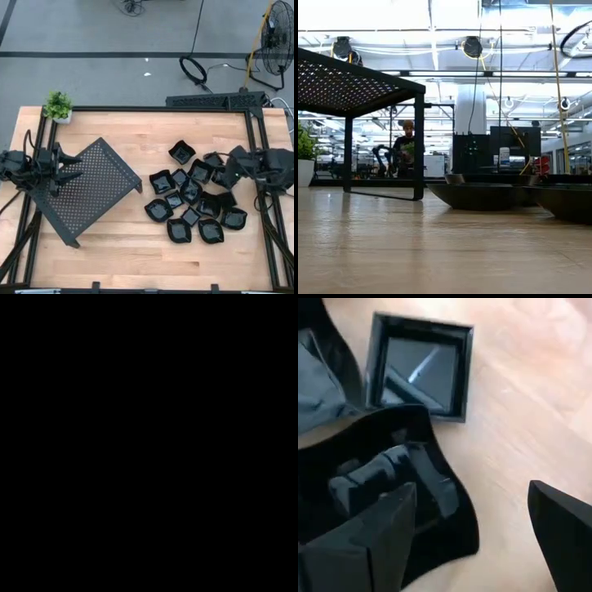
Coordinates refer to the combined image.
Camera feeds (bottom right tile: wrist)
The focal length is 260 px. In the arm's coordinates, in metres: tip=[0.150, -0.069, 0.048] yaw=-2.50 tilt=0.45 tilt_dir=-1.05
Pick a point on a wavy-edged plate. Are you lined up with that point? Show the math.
Wavy-edged plate: pixel (378, 490)
Where the gripper would land: (455, 483)
Error right in the image ~ -0.048 m
Error up in the image ~ -0.004 m
Image right, in the arm's axes = (cos(yaw), sin(yaw)) = (cos(-2.50), sin(-2.50)) = (-0.801, -0.598)
Image up, in the arm's axes = (-sin(yaw), cos(yaw)) = (0.598, -0.801)
Move = error right * image right + error up * image up = -0.048 * (-0.801, -0.598) + (-0.004) * (0.598, -0.801) = (0.036, 0.032) m
Target = tip + move = (0.150, -0.069) + (0.036, 0.032) = (0.186, -0.037) m
Distance to move = sqrt(0.036**2 + 0.032**2) = 0.048 m
Lined up (within 0.02 m)? 0.048 >= 0.02, so no
